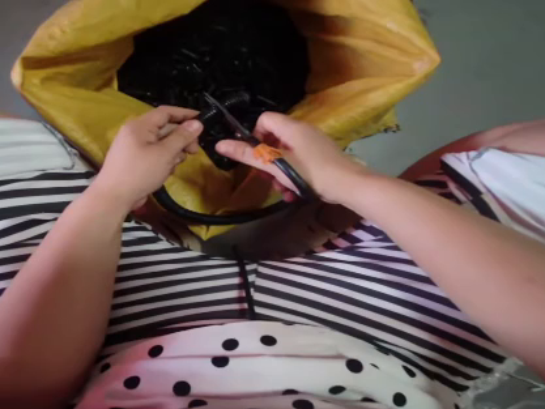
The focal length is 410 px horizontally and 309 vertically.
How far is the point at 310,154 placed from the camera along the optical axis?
1.145 ft

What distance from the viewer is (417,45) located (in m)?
0.467

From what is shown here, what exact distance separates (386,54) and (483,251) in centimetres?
34.0

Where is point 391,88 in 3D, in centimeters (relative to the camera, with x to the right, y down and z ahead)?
(12.1, -15.9, 46.3)

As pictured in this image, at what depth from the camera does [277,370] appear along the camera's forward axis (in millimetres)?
272

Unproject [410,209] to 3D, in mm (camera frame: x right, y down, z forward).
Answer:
(99, 5, 323)

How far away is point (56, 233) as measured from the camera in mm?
305

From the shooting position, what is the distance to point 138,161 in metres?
0.340

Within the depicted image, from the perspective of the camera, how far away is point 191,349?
0.284m

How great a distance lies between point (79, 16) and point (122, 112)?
138 mm

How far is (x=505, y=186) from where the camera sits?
347 mm

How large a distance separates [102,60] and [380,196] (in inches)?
16.45

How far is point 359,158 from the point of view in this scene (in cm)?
86.3

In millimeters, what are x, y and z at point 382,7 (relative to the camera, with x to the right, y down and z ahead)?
(113, -279, 475)

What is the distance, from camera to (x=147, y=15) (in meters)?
0.462
